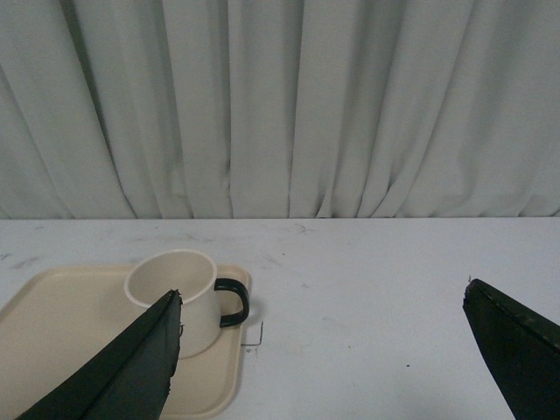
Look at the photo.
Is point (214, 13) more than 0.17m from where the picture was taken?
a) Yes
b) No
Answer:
a)
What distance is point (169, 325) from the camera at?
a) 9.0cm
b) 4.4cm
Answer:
a)
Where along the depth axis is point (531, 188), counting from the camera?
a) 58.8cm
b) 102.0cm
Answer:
a)
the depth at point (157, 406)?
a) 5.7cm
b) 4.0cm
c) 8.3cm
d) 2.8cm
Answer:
c)
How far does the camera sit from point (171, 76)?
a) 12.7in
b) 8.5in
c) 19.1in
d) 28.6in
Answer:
c)
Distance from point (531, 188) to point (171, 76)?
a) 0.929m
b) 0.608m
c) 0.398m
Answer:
b)
